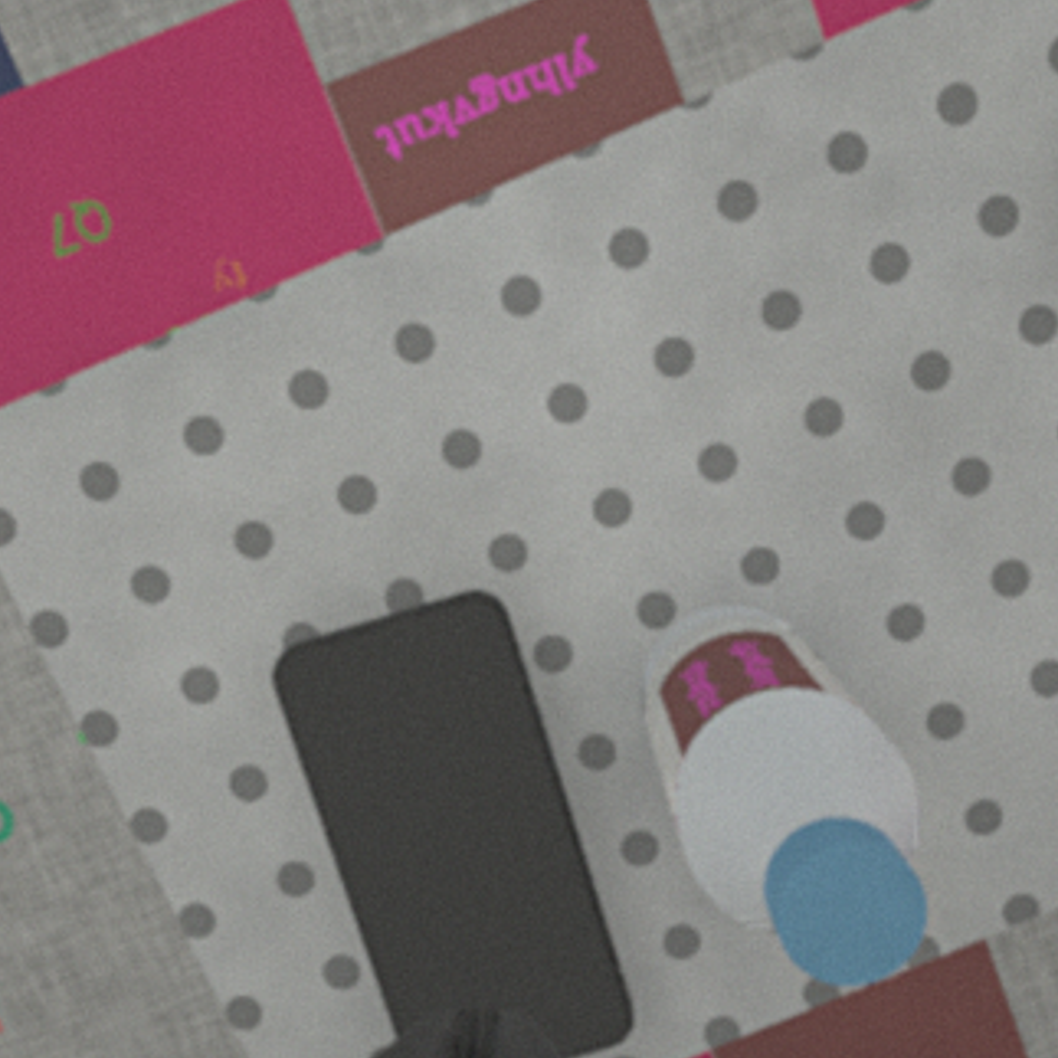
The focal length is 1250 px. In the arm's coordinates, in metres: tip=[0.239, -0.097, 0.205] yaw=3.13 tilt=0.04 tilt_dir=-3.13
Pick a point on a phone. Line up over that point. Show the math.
Phone: pixel (453, 820)
Going straight down, the gripper lands at: (511, 541)
Gap right in the picture ≈ -0.019 m
Gap up in the picture ≈ -0.087 m
Picture right, in the arm's axes = (cos(yaw), sin(yaw)) = (cos(3.13), sin(3.13)) = (-1.000, 0.012)
Picture up, in the arm's axes = (-sin(yaw), cos(yaw)) = (-0.012, -1.000)
Move = gap right × picture right + gap up × picture up = -0.019 × (-1.000, 0.012) + (-0.087) × (-0.012, -1.000) = (0.020, 0.087) m
Target = tip + move = (0.239, -0.097) + (0.020, 0.087) = (0.259, -0.010) m
Distance to move = √(0.020² + 0.087²) = 0.089 m
Lined up to begin with (within 0.02 m)? 0.089 ≥ 0.02, so no
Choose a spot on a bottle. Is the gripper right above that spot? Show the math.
Bottle: pixel (787, 794)
Going straight down, the gripper lands at: (511, 541)
Gap right in the picture ≈ 0.059 m
Gap up in the picture ≈ -0.033 m
Picture right, in the arm's axes = (cos(yaw), sin(yaw)) = (cos(3.13), sin(3.13)) = (-1.000, 0.012)
Picture up, in the arm's axes = (-sin(yaw), cos(yaw)) = (-0.012, -1.000)
Move = gap right × picture right + gap up × picture up = 0.059 × (-1.000, 0.012) + (-0.033) × (-0.012, -1.000) = (-0.059, 0.034) m
Target = tip + move = (0.239, -0.097) + (-0.059, 0.034) = (0.180, -0.063) m
Distance to move = √((-0.059)² + 0.034²) = 0.068 m
Lined up (within 0.02 m)? 0.068 ≥ 0.02, so no
